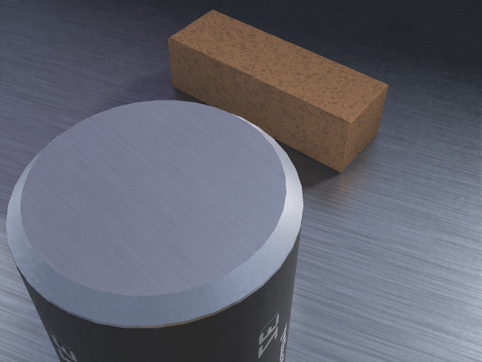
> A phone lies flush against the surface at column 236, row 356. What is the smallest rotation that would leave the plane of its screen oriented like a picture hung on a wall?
approximately 0°
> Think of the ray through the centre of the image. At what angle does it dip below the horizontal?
approximately 47°
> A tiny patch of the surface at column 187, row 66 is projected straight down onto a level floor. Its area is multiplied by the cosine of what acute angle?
approximately 90°
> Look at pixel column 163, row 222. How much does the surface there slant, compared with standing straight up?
approximately 90°
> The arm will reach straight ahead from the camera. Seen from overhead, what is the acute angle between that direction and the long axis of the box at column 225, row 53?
approximately 52°
